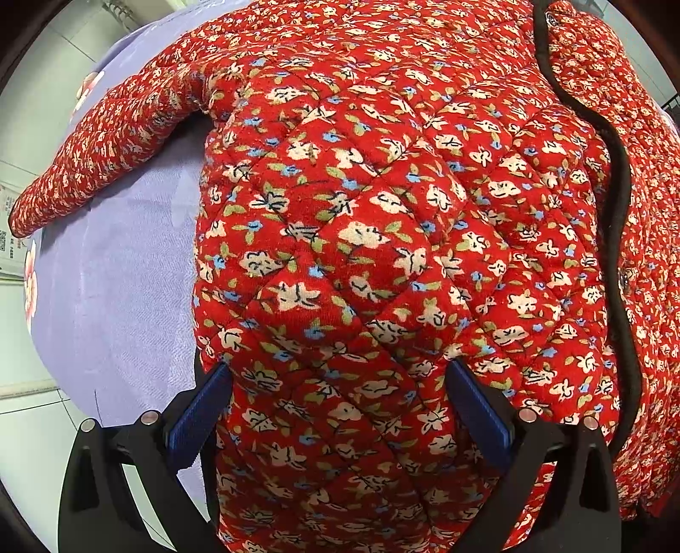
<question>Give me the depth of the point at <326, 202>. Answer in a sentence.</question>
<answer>I'd estimate 91 mm.</answer>
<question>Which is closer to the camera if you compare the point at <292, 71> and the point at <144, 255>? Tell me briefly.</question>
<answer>The point at <292, 71>, by the look of it.</answer>
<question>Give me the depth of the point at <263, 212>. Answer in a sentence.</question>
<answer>The camera is 93 mm from the point at <263, 212>.</answer>
